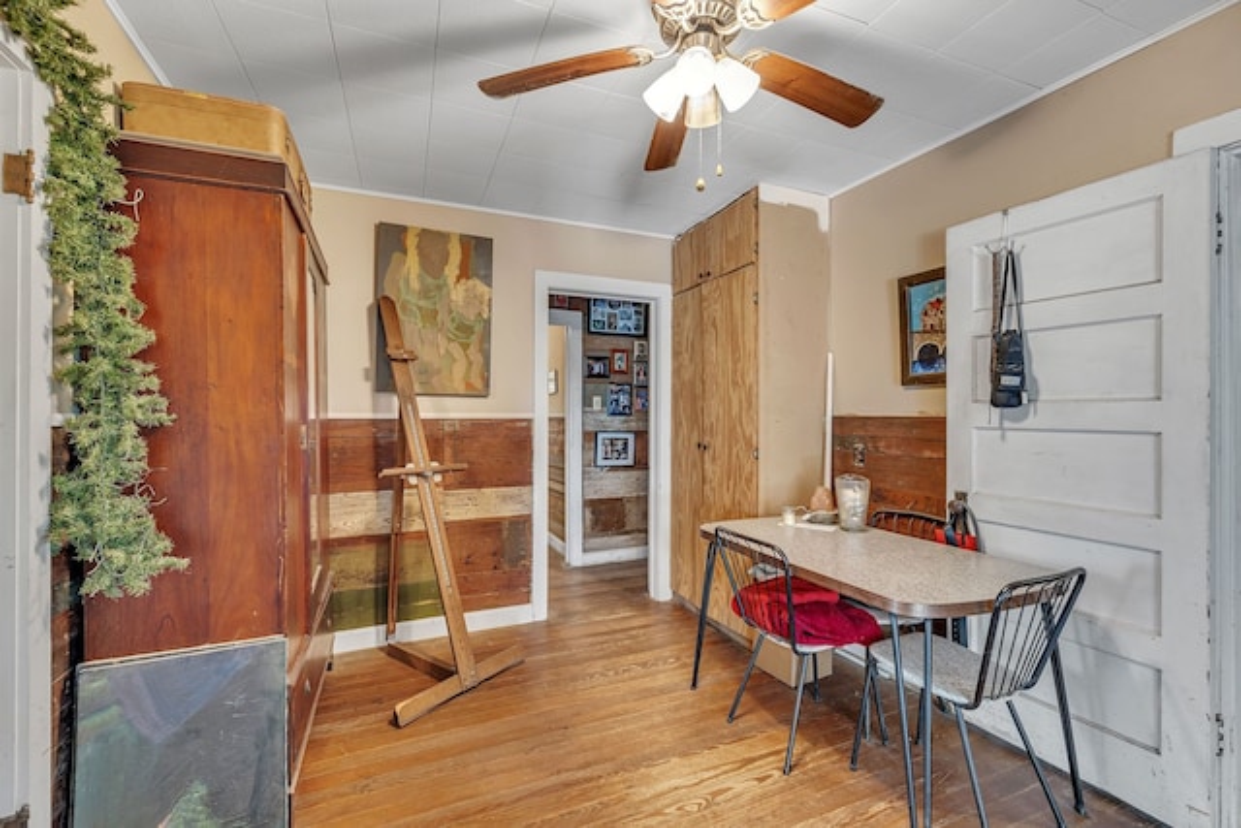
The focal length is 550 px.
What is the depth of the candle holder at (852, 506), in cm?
246.5
